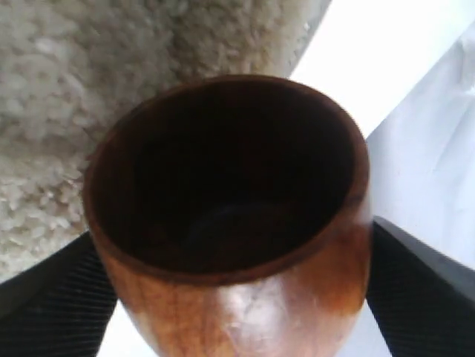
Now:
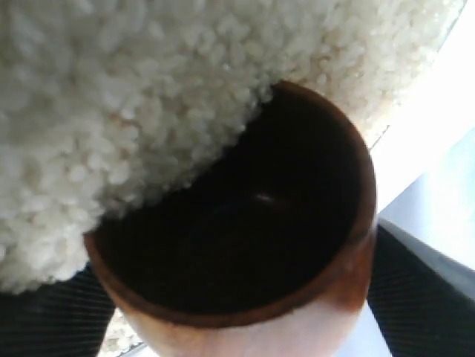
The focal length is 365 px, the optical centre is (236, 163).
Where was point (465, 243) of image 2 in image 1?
[420, 176]
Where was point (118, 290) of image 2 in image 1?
on the gripper
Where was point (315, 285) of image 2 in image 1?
on the gripper
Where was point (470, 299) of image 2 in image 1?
on the gripper
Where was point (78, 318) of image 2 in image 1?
on the gripper
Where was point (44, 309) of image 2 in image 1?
on the gripper
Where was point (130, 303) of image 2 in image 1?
on the gripper
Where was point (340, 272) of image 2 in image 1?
on the gripper
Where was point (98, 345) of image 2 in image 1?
on the gripper
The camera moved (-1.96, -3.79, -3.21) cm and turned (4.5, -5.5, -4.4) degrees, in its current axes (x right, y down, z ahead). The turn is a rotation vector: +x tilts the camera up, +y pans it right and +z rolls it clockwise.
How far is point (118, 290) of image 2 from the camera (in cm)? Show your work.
In image 1: it moves with the camera, so can't triangulate
Estimated depth ≈ 7.7 cm
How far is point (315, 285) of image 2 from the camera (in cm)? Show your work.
In image 1: it moves with the camera, so can't triangulate
Estimated depth ≈ 7.1 cm
